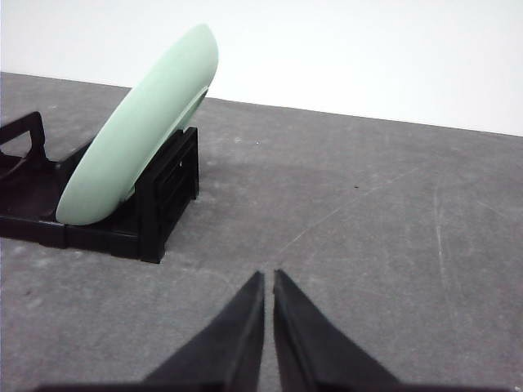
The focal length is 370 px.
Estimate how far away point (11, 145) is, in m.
0.47
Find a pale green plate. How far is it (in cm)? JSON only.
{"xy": [158, 108], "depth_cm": 23.6}
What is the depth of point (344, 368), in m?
0.07
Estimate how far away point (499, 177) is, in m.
0.52
